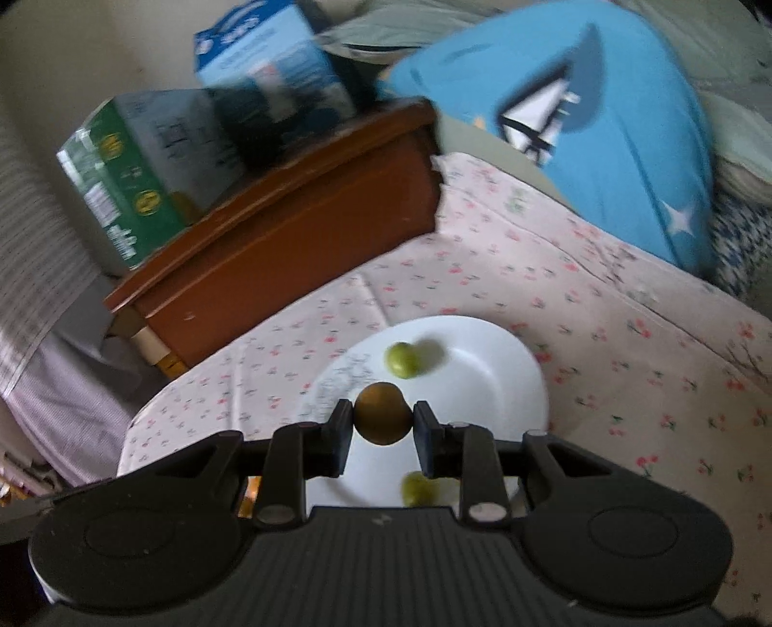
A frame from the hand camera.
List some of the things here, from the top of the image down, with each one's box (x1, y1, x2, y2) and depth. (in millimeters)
blue pillow: [380, 0, 714, 275], 140 mm
blue box: [195, 0, 357, 162], 492 mm
light green pillow: [316, 0, 500, 65], 371 mm
green box: [57, 90, 245, 269], 317 mm
white plate: [300, 316, 548, 511], 268 mm
green grape: [385, 342, 421, 379], 283 mm
green grape: [401, 471, 439, 507], 192 mm

